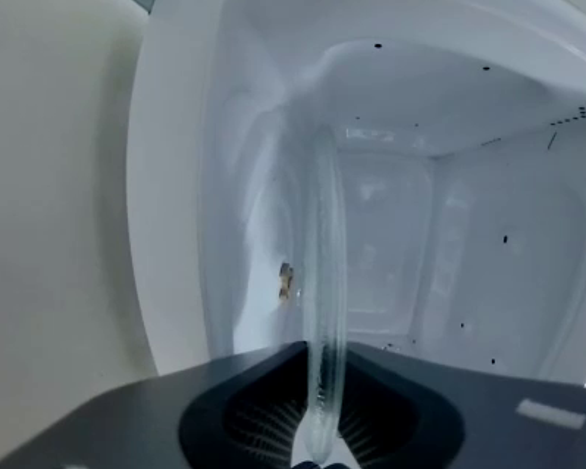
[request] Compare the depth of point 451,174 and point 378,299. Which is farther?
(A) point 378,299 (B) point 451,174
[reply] A
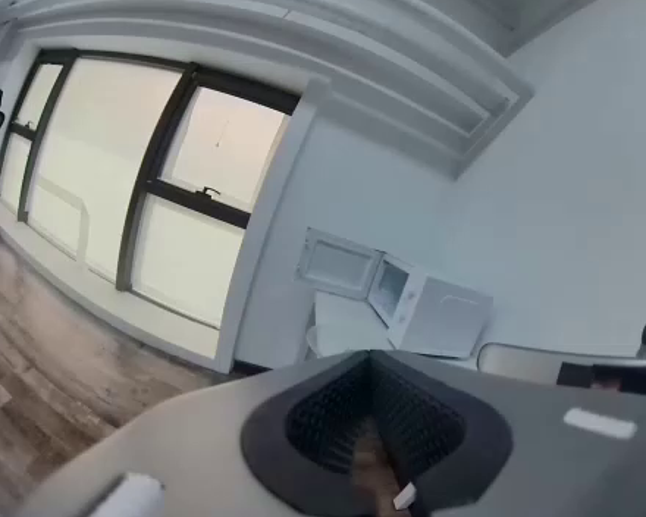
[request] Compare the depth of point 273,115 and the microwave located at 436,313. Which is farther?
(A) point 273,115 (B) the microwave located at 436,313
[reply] A
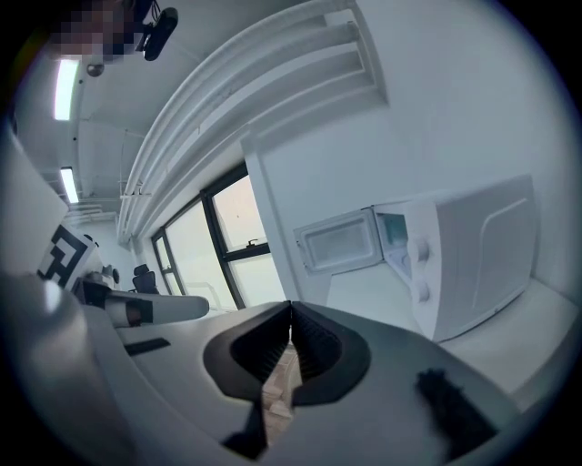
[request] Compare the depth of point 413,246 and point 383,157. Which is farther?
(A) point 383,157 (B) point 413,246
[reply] A
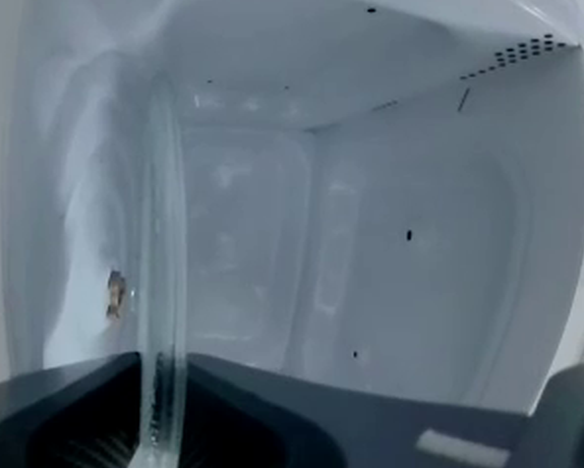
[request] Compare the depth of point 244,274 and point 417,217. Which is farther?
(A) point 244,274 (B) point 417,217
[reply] A
